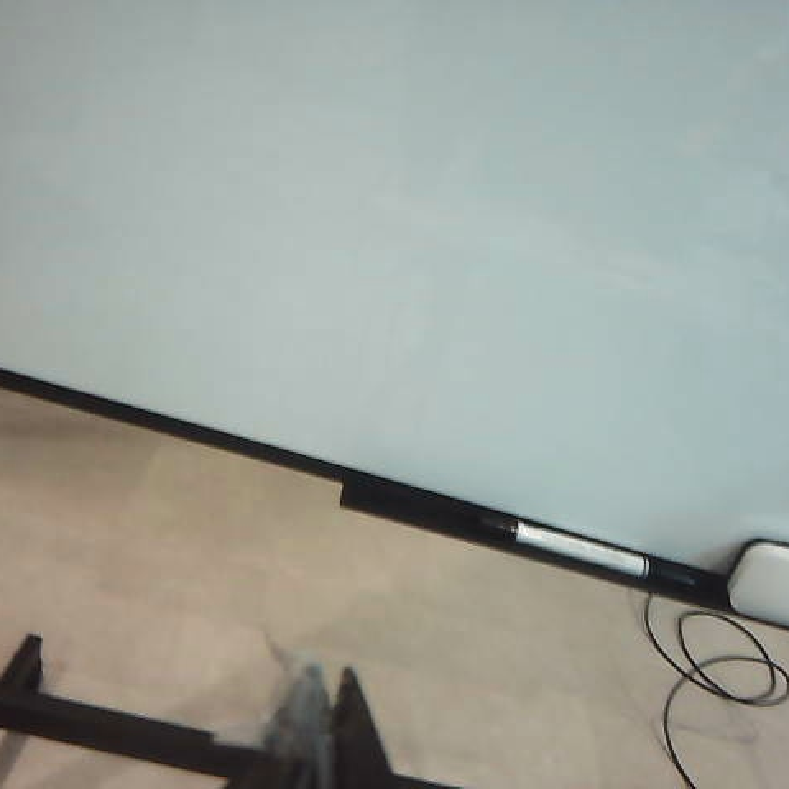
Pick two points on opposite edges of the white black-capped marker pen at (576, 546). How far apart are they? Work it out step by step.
Physical size ≈ 13.6 cm
Opposite edges: (483, 520), (649, 568)
Size in pixels = √((649 − 483)² + (568 − 520)²) = 173 px
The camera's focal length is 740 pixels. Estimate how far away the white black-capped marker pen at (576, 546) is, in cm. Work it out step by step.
Distance = focal length × physical size ÷ size in pixels = 740 × 13.6 ÷ 173 = 58.2 cm
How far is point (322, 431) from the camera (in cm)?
55.7
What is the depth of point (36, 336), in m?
0.532
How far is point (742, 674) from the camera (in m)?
1.541
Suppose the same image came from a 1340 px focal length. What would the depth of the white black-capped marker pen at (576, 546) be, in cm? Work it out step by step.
Distance = focal length × physical size ÷ size in pixels = 1340 × 13.6 ÷ 173 = 105.3 cm
